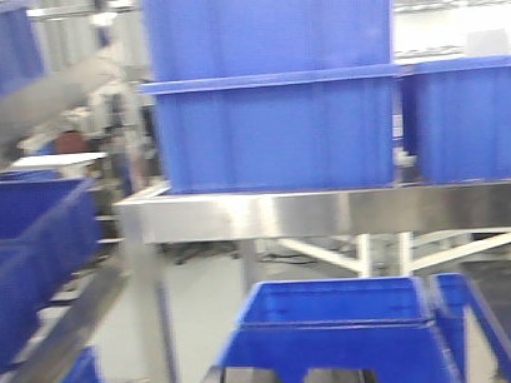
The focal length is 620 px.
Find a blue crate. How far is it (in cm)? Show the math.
Position in the image: (314, 130)
Edge pixels: (159, 136), (391, 125)
Apparent span = √((391 - 159)² + (136 - 125)²) = 232 px
True span ≈ 31.9 cm
Depth = focal length × true span / apparent span = 620 × 31.9 / 232 = 85.2 cm
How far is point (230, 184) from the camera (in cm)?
87.6
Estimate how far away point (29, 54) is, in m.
1.253
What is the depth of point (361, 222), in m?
0.820
